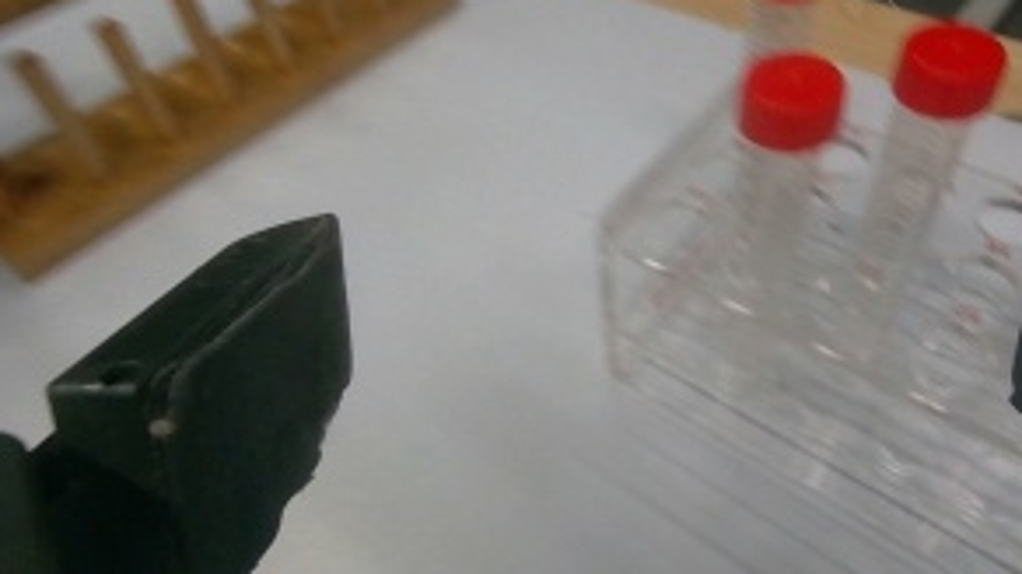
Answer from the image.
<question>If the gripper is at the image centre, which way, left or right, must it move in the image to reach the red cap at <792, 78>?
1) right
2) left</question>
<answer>1)</answer>
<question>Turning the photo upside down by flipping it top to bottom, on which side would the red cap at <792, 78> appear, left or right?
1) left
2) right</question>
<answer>2)</answer>
